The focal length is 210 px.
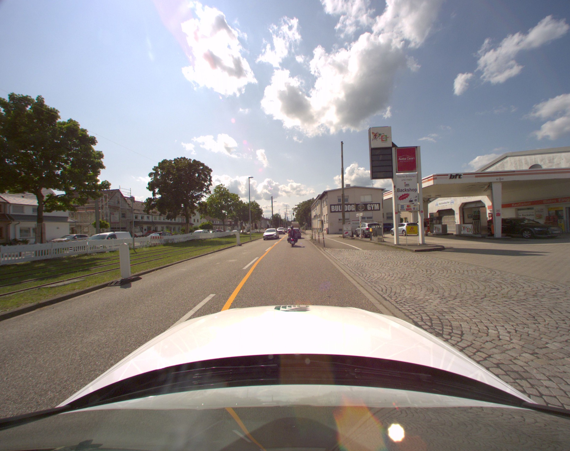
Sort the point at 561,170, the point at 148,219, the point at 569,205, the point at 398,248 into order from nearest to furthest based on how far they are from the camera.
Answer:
the point at 398,248 → the point at 561,170 → the point at 569,205 → the point at 148,219

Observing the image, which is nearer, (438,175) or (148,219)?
(438,175)

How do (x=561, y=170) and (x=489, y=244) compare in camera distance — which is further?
(x=561, y=170)

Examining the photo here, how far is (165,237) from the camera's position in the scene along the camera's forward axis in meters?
24.6

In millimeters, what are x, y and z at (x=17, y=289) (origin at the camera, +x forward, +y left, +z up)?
(6267, 7970, -1898)

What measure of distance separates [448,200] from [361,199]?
12316 millimetres

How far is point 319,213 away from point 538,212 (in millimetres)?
35318

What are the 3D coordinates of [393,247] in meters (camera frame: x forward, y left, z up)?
(12.30, -6.01, -1.34)

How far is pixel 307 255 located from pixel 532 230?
54.8ft

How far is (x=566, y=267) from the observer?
614cm

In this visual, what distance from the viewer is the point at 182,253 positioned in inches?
568

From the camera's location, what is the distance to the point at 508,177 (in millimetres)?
15702

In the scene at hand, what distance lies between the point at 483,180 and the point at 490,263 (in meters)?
12.3

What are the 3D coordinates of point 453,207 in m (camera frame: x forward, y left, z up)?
(30.30, -23.38, 2.40)

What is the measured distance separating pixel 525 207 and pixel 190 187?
37.3 metres

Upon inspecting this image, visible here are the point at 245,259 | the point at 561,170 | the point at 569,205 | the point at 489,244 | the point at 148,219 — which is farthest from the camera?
the point at 148,219

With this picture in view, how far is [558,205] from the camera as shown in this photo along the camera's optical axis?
18411mm

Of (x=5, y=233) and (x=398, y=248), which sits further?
(x=5, y=233)

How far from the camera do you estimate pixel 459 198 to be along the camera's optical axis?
95.5 feet

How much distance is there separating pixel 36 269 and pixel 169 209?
23.0m

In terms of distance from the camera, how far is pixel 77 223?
3676cm

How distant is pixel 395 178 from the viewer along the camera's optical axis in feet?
43.3

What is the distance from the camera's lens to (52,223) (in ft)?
95.8
